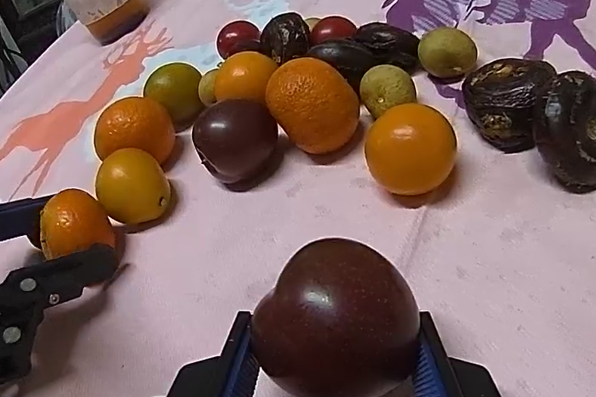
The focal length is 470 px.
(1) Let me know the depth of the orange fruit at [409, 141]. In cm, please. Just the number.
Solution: 16.1
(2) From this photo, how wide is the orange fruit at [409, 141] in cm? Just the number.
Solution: 3.3
